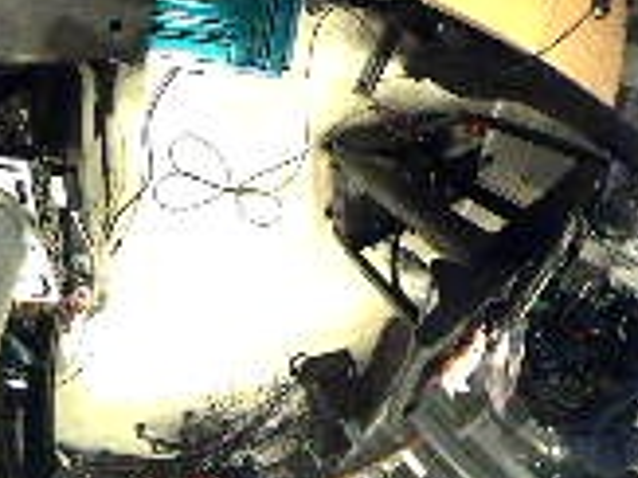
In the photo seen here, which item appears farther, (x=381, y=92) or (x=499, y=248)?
(x=381, y=92)

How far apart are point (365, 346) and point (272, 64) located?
253.5 cm

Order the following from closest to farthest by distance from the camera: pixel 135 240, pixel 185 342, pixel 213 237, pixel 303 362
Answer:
pixel 135 240 < pixel 213 237 < pixel 185 342 < pixel 303 362

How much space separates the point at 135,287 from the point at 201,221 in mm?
455

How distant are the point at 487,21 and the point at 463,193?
1.251m

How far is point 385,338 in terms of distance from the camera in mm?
2463

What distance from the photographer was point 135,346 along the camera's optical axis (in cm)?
143.8

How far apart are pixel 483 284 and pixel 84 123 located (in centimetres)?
88.3

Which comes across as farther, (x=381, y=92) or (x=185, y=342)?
(x=185, y=342)

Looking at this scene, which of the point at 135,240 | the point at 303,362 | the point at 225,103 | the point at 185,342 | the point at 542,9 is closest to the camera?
the point at 542,9

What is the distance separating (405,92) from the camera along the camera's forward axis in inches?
47.03

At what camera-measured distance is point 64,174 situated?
0.537m

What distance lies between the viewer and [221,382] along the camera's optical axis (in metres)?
1.913

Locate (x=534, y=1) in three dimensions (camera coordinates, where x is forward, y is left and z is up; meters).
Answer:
(0.297, -0.360, 0.343)

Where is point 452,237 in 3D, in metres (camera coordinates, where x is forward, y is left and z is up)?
(0.625, -0.286, -0.009)

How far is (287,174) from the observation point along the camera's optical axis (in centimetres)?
120.7

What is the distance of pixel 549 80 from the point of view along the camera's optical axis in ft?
1.292

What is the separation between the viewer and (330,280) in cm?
176.1

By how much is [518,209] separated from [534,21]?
1.081 meters

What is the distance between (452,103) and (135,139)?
1.504 metres

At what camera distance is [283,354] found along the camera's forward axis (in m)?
1.998

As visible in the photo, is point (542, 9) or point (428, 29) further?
point (428, 29)

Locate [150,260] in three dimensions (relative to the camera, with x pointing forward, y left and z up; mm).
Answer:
(1183, 697, -130)
